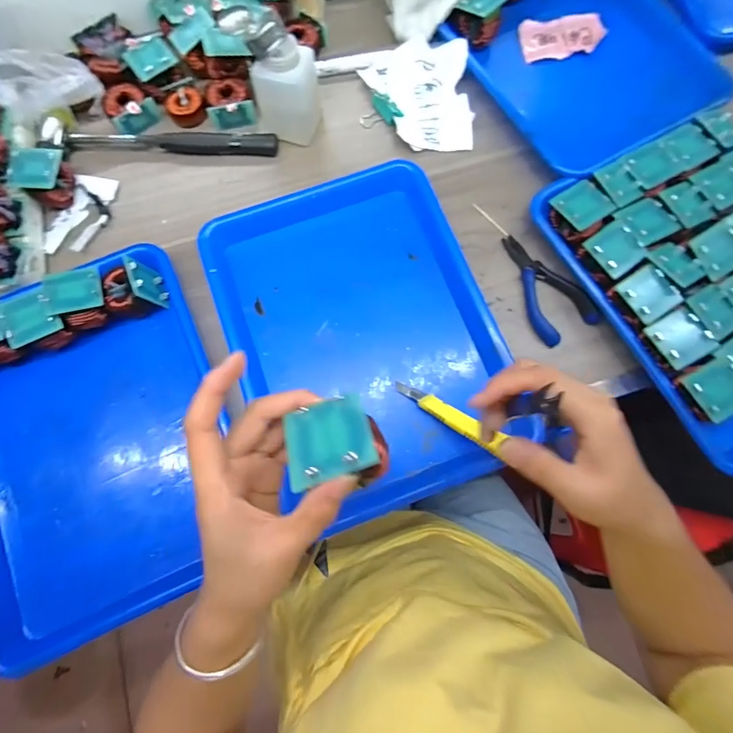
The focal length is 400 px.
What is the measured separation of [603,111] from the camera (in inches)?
18.05

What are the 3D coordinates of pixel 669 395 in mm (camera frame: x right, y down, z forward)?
(283, 27, 371)

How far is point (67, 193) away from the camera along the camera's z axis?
44.8cm

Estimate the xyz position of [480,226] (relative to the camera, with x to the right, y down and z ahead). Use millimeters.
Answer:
(127, -157, 446)

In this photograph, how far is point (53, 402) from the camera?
41.0 cm

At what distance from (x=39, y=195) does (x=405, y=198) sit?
40.3cm

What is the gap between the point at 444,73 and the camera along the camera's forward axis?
47.8 cm

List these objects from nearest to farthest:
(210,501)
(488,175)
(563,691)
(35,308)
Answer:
(210,501) < (563,691) < (35,308) < (488,175)

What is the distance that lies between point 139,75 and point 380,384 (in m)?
0.442

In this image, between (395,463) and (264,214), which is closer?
(395,463)

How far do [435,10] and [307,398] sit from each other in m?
0.529

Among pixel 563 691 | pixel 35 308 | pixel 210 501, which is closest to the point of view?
pixel 210 501

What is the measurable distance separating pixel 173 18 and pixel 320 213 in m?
0.286

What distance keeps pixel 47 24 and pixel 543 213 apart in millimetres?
596

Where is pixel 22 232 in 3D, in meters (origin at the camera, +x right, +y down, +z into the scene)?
(-0.361, -0.140, 0.417)

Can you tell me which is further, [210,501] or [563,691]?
[563,691]

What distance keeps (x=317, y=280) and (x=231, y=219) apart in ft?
0.355

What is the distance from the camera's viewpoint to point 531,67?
0.499 meters

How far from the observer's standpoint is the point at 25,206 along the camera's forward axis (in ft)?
1.389

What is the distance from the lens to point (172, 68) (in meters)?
0.455

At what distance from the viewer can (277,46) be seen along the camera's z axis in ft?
1.264

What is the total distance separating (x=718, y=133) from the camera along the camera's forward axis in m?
0.415

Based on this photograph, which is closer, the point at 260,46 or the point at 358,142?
the point at 260,46
